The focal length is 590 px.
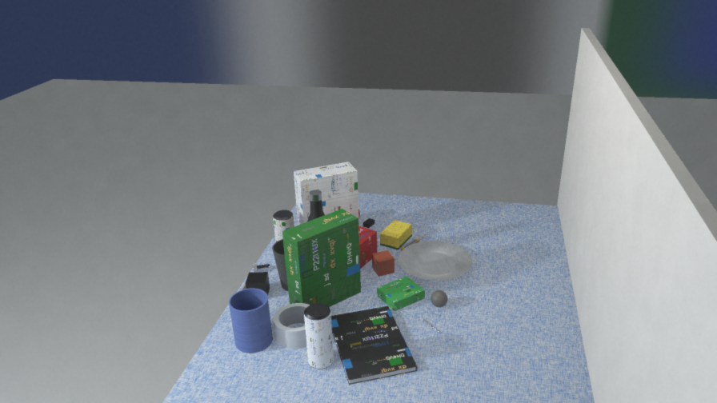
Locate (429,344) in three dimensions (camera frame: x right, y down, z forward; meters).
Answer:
(0.153, 0.308, 1.269)

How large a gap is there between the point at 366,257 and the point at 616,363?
0.720 metres

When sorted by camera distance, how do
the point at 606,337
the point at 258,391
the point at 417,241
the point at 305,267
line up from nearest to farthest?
the point at 606,337 < the point at 258,391 < the point at 305,267 < the point at 417,241

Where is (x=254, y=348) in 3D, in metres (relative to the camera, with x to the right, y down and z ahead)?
(-0.221, 0.314, 1.256)

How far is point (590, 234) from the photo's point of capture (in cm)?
126.7

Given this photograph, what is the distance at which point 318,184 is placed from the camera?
1529 millimetres

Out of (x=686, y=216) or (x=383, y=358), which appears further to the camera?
(x=383, y=358)

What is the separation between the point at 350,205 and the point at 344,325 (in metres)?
0.383

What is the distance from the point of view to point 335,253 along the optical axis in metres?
1.347

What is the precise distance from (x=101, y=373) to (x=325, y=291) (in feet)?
4.873

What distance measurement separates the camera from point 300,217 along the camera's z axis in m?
1.587

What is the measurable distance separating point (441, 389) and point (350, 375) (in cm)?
18.0

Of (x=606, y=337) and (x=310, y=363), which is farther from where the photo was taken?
(x=310, y=363)

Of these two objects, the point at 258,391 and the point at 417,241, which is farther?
the point at 417,241

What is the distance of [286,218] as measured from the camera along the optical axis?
1522 millimetres

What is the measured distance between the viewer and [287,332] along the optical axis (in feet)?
4.101

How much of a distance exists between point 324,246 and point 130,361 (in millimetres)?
1536

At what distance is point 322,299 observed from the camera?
137.3 centimetres

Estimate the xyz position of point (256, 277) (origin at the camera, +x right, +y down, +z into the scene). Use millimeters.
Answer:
(-249, 186, 1432)

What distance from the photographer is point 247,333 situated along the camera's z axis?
1236mm

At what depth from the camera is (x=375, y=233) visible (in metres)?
1.563

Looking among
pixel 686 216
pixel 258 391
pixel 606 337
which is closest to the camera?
pixel 686 216

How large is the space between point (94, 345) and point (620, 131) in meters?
2.322
